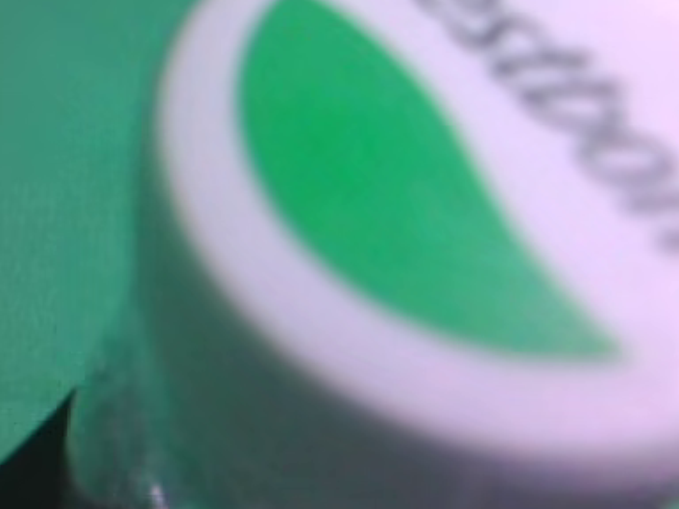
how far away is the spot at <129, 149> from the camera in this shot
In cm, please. Approximately 26.5 cm
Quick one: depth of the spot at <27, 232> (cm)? Approximately 24.5 cm
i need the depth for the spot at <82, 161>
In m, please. Approximately 0.260 m
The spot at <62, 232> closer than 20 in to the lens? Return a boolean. True
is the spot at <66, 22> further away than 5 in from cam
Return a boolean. True
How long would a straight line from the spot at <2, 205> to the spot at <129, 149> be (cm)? Approximately 4.1 cm
